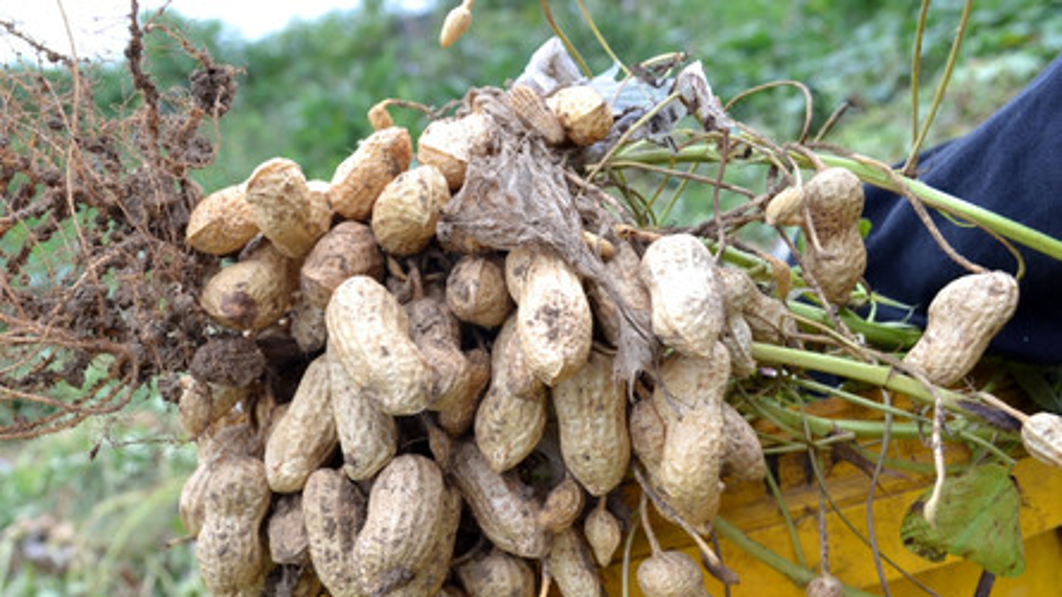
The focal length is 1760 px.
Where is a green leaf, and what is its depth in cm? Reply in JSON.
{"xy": [972, 521], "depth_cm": 41.9}
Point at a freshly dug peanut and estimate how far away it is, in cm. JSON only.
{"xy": [693, 433], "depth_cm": 40.2}
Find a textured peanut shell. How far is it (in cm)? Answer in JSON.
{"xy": [509, 409], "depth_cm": 41.1}
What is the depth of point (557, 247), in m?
0.408
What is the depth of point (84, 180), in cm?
44.9
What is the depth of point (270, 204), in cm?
41.9
